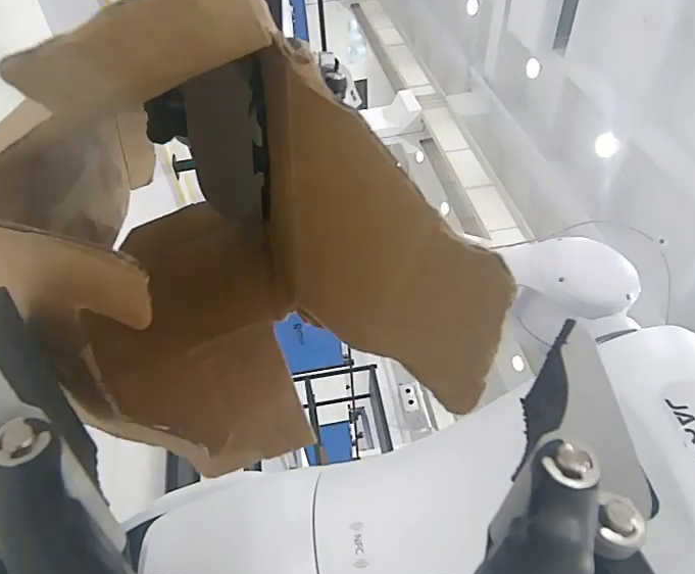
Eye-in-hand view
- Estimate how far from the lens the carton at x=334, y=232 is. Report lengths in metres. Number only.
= 0.106
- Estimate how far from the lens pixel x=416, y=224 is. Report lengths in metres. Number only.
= 0.085
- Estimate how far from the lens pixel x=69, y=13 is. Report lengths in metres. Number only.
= 2.041
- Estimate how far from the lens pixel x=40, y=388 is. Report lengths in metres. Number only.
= 0.084
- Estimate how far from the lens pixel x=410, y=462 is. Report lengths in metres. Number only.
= 0.477
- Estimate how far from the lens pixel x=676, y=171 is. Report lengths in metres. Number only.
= 4.056
